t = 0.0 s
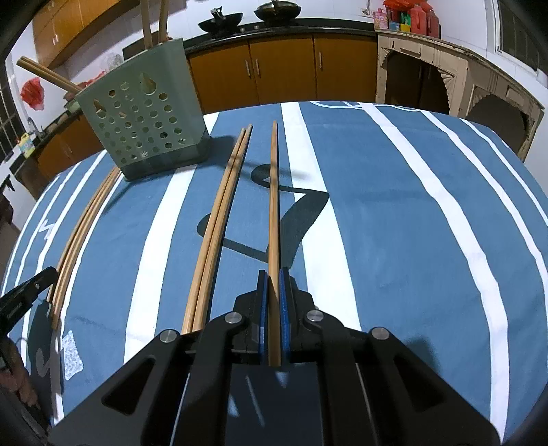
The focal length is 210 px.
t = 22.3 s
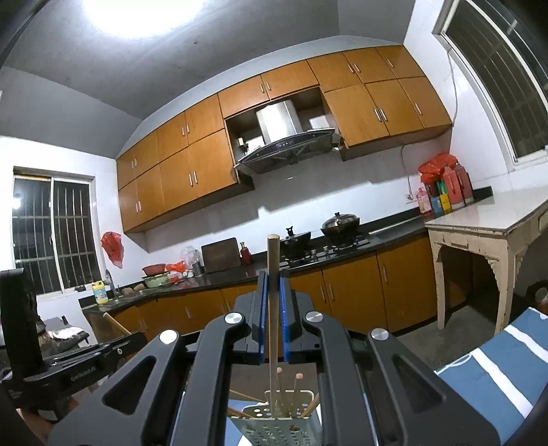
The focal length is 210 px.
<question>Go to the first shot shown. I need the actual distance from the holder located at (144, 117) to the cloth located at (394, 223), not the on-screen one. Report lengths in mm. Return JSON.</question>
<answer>{"answer_mm": 255}</answer>
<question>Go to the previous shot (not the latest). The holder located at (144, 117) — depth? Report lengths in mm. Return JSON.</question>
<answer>{"answer_mm": 170}</answer>
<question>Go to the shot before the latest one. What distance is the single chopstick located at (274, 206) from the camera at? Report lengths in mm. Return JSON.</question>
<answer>{"answer_mm": 165}</answer>
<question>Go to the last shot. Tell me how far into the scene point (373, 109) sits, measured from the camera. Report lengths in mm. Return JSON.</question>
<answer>{"answer_mm": 1402}</answer>
